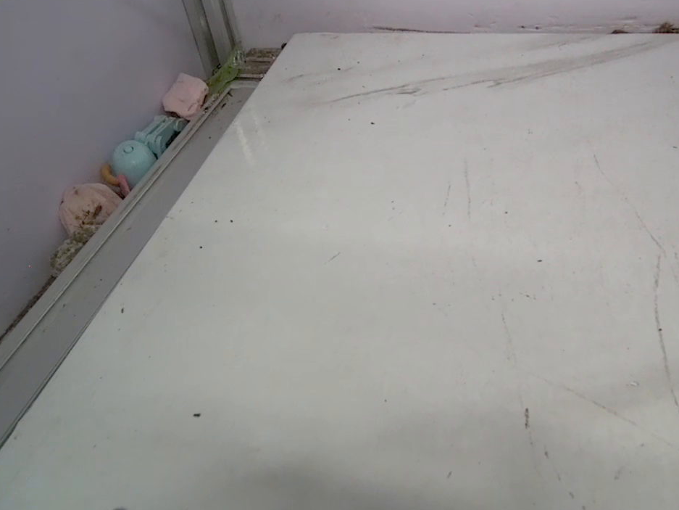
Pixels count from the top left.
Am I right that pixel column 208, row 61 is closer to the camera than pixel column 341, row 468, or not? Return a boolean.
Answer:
false
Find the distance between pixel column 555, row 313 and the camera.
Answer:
approx. 20.4 centimeters
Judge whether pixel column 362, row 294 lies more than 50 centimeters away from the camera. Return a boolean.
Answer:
false
